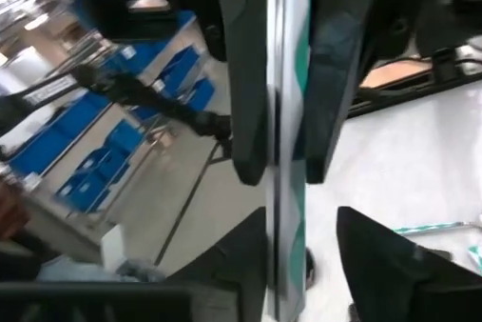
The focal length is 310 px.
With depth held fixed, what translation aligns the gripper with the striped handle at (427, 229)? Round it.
Slide 0.22 metres right and 0.20 metres down.
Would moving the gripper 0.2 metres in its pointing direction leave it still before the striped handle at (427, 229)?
yes
